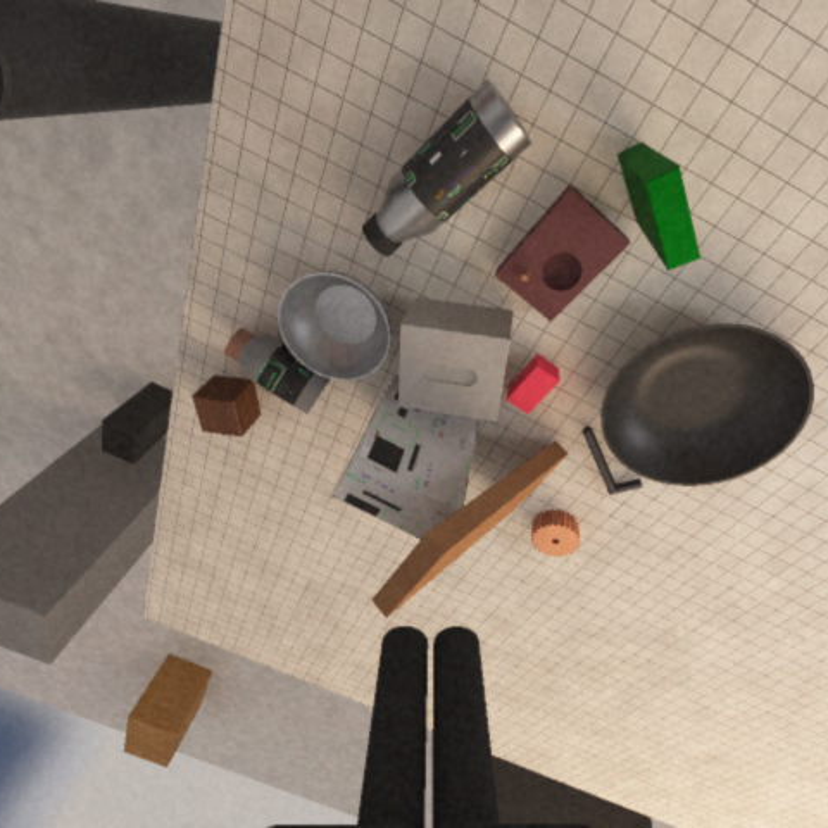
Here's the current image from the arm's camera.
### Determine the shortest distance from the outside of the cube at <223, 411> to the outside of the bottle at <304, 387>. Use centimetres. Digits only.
2.4

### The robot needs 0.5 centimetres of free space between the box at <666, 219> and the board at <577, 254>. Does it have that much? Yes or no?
Yes.

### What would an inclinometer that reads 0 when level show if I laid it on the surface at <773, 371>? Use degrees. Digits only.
38

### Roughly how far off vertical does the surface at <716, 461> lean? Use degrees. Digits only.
45

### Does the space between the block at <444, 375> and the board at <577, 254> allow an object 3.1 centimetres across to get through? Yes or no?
No.

